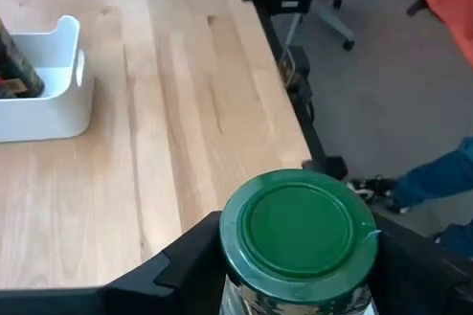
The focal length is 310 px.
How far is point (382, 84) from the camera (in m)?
1.679
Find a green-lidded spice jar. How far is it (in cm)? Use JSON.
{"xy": [300, 238], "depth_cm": 8.7}
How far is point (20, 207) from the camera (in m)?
0.349
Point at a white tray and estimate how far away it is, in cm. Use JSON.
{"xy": [49, 117], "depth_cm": 35.2}
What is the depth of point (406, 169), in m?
1.430
